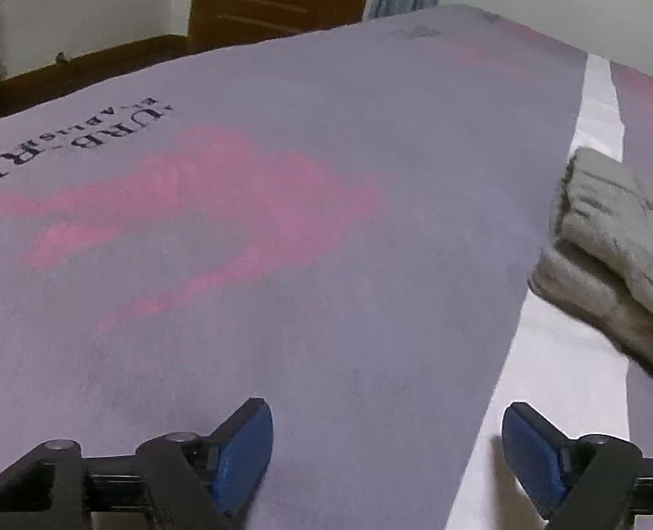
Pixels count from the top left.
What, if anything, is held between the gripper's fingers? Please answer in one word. Nothing
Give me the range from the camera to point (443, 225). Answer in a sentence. In this image, the depth of point (443, 225) is roughly 10.6 inches.
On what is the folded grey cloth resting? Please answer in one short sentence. The folded grey cloth is resting on the large fabric-covered surface, partly over its white stripe.
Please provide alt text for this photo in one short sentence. An open robotic gripper hovers above a greyish-purple fabric with a pink print, a white stripe and a folded grey cloth on it.
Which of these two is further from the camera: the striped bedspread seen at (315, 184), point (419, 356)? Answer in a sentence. For the striped bedspread seen at (315, 184) versus point (419, 356), the deeper object is the striped bedspread seen at (315, 184).
